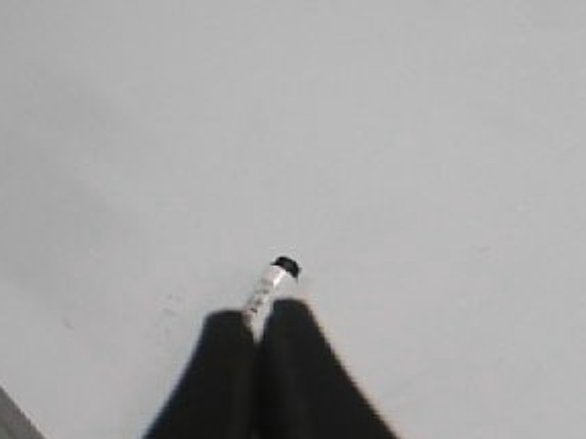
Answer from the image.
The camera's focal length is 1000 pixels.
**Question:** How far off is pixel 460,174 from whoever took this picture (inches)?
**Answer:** 20.2 in

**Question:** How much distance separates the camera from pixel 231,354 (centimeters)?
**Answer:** 10.1 cm

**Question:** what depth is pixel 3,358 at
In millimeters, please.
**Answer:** 526 mm

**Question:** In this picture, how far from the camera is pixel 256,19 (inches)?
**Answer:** 24.9 in

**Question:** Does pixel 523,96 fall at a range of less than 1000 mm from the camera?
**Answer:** yes

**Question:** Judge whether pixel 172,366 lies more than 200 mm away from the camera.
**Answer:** yes

